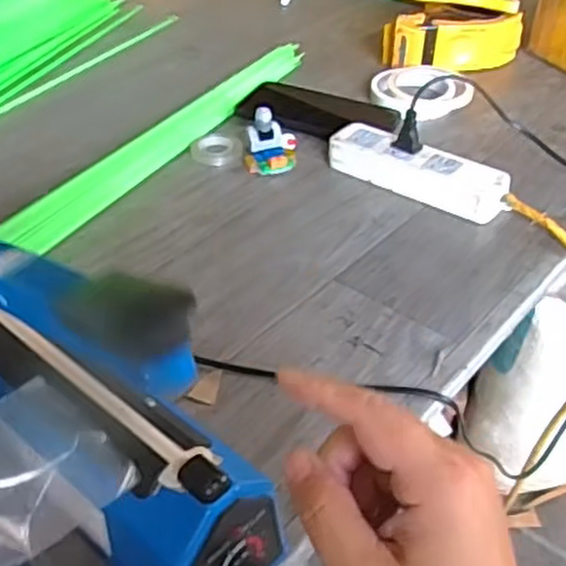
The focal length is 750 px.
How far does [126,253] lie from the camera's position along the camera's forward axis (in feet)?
2.003

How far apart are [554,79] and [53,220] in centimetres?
58.0

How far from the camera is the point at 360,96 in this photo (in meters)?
0.832

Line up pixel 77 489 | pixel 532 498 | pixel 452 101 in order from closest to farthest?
pixel 77 489 < pixel 452 101 < pixel 532 498

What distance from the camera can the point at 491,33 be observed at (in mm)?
846

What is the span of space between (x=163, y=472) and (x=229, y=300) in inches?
9.26

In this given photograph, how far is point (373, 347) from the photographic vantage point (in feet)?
1.749

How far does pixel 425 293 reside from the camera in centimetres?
58.5

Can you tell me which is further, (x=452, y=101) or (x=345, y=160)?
(x=452, y=101)

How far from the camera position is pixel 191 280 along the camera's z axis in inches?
23.59

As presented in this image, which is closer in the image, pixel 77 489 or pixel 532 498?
pixel 77 489

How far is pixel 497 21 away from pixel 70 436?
714 mm

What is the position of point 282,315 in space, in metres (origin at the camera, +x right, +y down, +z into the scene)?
(0.000, 0.025, 0.566)

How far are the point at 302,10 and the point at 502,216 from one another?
0.506 meters

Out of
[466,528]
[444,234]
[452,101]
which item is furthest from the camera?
[452,101]

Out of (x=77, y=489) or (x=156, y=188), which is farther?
(x=156, y=188)

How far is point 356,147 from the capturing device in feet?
2.295

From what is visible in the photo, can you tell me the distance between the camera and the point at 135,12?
101.7 cm

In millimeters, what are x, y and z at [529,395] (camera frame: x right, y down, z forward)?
(386, 176, 1155)

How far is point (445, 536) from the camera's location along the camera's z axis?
24.3cm

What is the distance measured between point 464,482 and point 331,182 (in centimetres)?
48.5

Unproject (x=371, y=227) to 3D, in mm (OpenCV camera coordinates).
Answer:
(77, -48, 648)

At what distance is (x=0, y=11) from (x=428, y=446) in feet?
3.111
